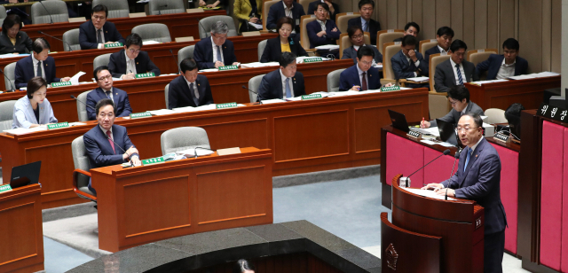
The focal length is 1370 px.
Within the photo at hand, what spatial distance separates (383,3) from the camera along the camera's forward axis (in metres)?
19.9

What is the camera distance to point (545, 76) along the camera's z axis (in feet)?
48.4

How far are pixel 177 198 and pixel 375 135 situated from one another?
13.6ft

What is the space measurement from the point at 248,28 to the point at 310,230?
11479 mm

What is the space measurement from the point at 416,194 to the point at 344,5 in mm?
14318

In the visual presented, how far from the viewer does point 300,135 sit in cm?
1299

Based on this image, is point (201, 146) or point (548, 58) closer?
point (201, 146)

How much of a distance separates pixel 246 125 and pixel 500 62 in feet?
13.6

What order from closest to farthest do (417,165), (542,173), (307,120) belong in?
(542,173) → (417,165) → (307,120)

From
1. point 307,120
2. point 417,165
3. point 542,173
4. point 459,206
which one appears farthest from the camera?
point 307,120

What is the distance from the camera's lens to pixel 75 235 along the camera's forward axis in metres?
10.5

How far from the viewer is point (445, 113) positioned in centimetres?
1505

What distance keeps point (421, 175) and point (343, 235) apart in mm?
795

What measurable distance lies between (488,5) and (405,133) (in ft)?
18.2

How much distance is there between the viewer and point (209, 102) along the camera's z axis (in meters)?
13.5

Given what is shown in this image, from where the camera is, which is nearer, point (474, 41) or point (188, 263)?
point (188, 263)

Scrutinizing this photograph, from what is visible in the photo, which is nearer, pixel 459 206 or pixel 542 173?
pixel 459 206

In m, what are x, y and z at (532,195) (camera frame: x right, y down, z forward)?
(1.54, 0.37, 8.55)

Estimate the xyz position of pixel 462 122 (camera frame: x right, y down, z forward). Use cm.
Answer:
(96, -7, 737)

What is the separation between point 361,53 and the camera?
13.9 meters

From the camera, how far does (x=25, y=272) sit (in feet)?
29.5

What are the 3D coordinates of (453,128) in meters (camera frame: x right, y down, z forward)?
(1.27, -0.06, 10.25)

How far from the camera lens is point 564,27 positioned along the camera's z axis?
11.8 m
